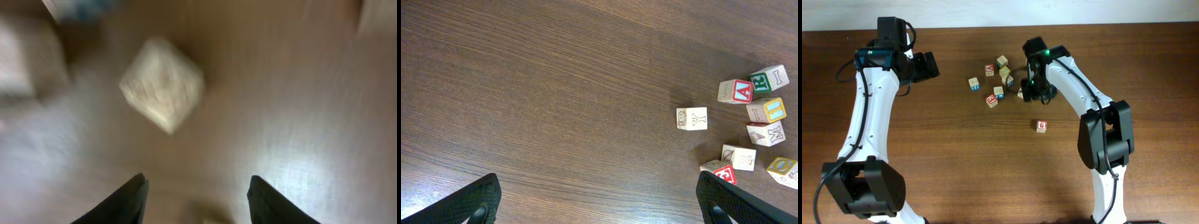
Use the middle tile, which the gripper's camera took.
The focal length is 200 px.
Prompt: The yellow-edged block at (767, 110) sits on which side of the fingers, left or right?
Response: Right.

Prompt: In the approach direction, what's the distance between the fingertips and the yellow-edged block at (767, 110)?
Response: 18.7 centimetres.

